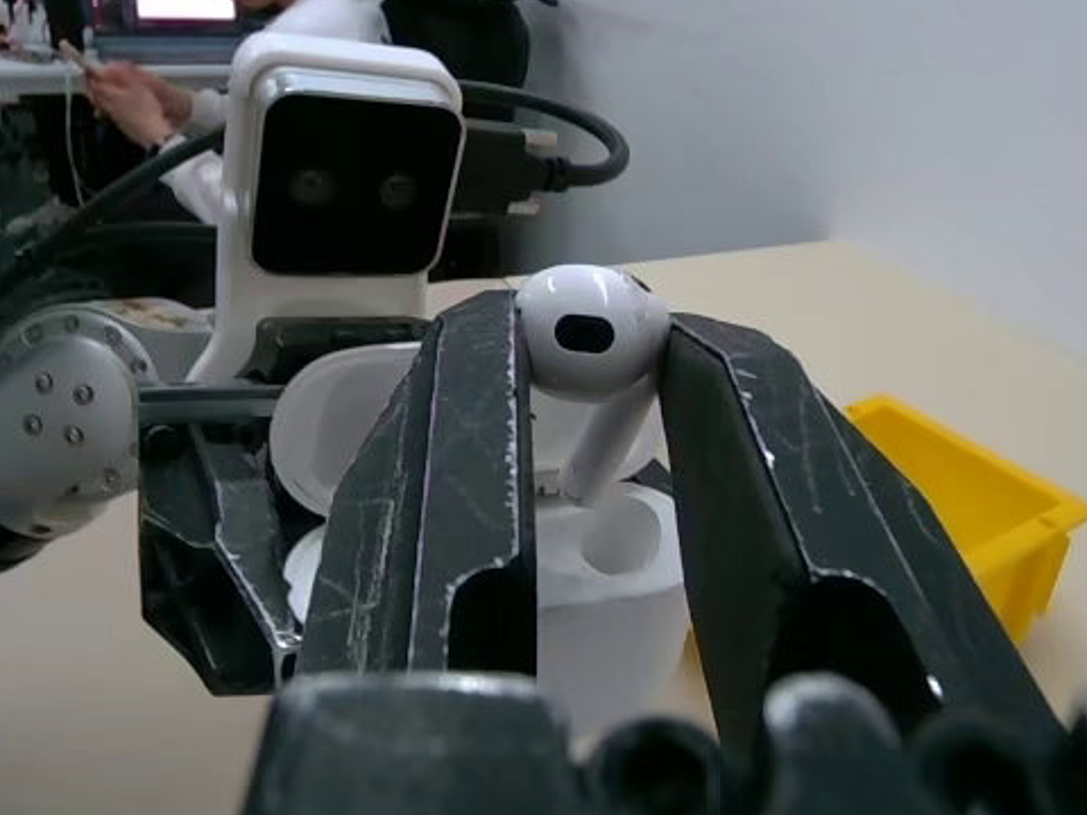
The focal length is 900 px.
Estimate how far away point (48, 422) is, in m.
0.253
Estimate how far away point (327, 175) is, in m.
0.179
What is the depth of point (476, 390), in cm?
7.3
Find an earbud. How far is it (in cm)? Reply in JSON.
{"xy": [589, 333], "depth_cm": 9.6}
